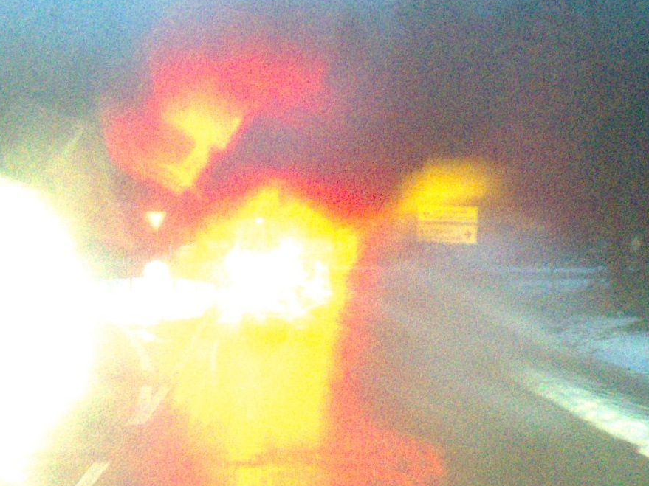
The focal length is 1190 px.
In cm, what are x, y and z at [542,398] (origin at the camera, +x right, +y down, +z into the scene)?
(254, 173, 1385)

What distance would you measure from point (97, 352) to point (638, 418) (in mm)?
21135

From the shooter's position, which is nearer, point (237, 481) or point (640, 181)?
point (237, 481)

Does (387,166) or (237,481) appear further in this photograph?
(387,166)

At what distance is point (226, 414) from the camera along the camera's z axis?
1232cm

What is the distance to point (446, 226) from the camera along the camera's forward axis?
144 ft

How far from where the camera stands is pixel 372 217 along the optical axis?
44.1m

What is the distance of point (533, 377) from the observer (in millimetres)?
15834

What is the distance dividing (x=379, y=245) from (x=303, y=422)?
106ft

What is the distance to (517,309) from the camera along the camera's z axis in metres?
36.9

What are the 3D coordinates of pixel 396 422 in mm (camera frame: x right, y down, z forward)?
(706, 1659, 11544)

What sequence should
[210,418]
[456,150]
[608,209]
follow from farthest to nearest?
[456,150] > [608,209] > [210,418]

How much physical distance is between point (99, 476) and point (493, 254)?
35.9m

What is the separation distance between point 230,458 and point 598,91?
22727 millimetres

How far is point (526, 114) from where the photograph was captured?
4328cm

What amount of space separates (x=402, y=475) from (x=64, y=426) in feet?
13.0

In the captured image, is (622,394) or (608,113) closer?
(622,394)

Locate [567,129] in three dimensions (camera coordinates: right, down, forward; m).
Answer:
(6.41, -2.86, 31.61)

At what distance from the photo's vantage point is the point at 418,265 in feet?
144

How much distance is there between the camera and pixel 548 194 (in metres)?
43.4

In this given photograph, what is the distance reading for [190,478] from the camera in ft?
28.6

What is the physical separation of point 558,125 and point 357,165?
43.4 feet

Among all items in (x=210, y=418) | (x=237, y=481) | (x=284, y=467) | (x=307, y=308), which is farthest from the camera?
(x=307, y=308)
